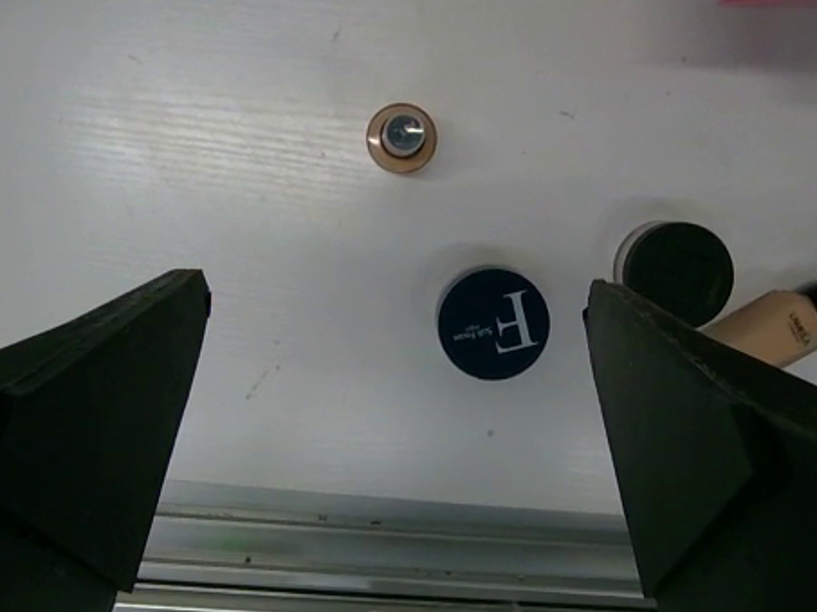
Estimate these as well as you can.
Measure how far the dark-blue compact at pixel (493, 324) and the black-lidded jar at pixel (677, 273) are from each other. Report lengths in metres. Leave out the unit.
0.108

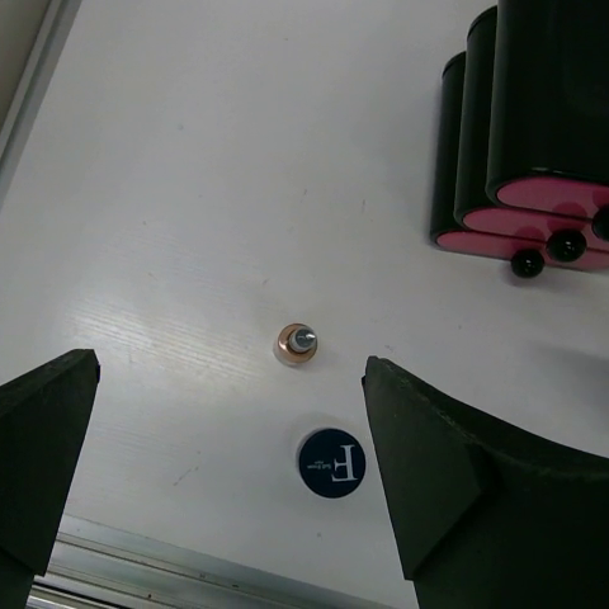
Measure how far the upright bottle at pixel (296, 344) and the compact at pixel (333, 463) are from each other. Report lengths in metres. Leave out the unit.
0.127

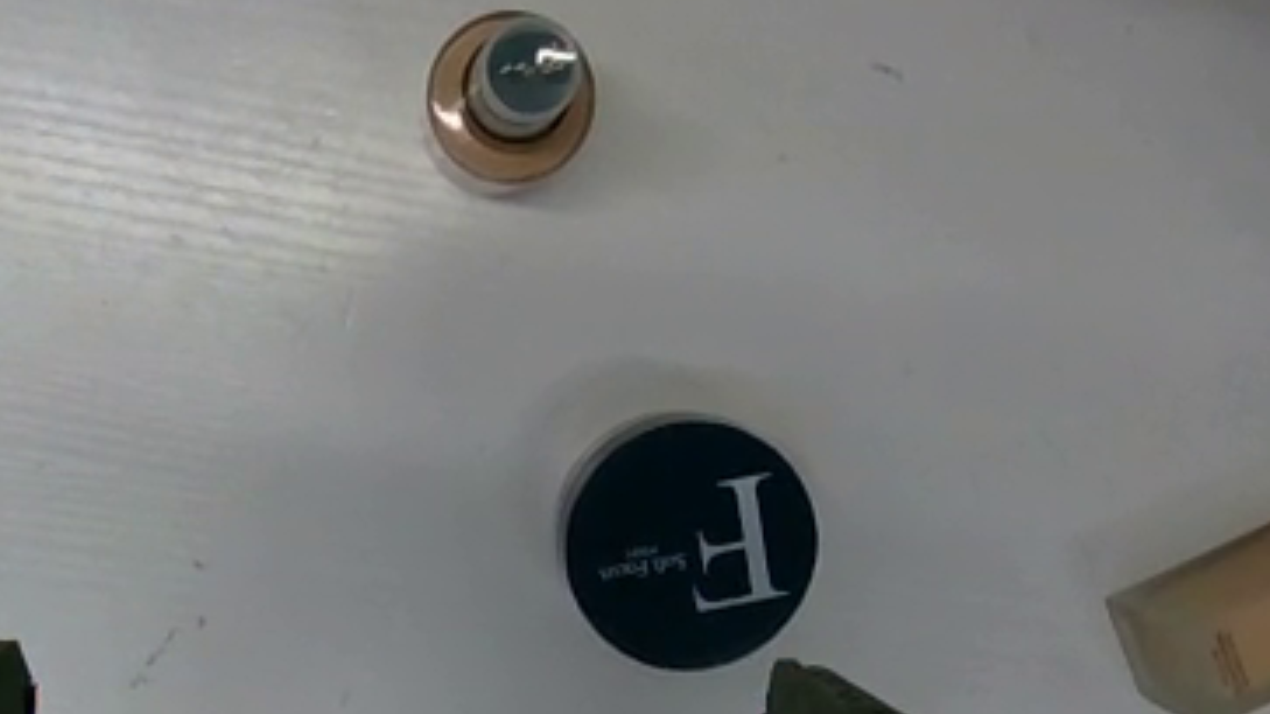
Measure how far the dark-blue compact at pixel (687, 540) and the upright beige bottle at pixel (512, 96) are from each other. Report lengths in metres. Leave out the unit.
0.126

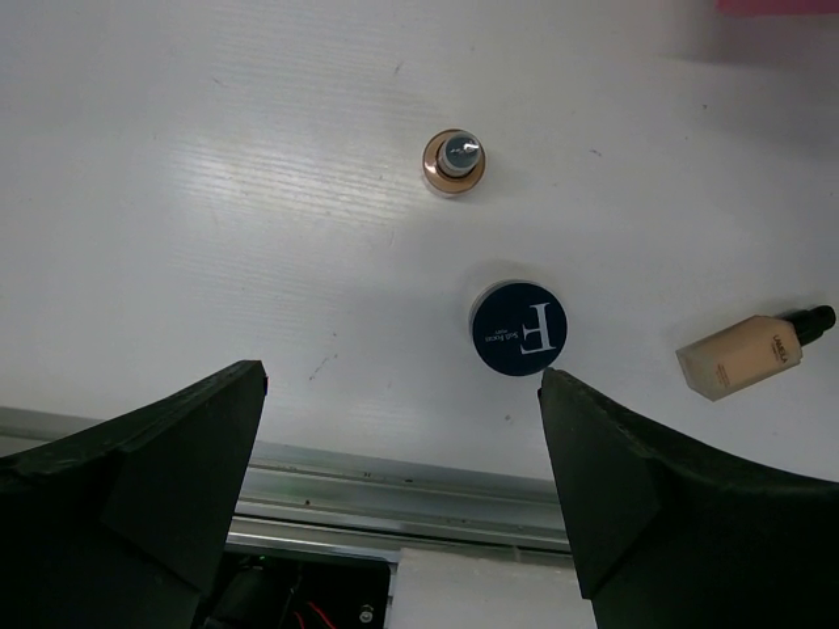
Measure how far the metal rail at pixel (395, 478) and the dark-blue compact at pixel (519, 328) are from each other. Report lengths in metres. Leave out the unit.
0.151

